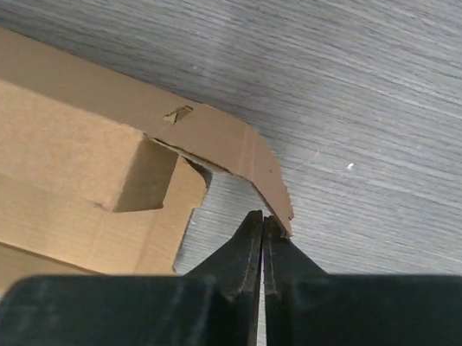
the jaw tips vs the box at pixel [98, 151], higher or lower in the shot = lower
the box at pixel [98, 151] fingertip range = 3.0 in
